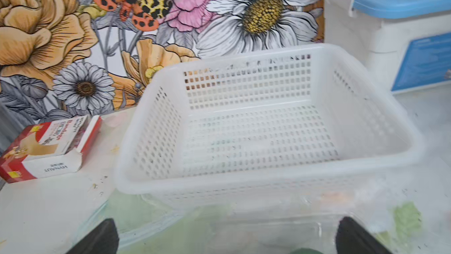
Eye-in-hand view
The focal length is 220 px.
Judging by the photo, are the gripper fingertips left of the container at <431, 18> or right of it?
Left
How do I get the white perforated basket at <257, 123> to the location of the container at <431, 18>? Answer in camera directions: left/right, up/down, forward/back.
Right: 25.1 centimetres, up: 15.5 centimetres and back: 9.9 centimetres
